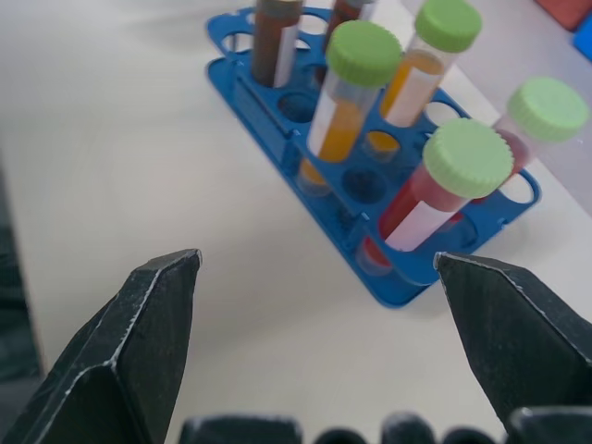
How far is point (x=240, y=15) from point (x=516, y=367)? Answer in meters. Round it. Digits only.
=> 0.28
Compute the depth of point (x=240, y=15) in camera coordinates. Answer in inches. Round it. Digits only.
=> 11
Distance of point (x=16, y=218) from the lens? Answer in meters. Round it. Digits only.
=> 0.23
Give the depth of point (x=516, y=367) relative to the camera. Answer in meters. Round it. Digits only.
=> 0.07
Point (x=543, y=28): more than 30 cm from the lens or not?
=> yes
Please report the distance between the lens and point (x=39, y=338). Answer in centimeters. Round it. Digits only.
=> 20
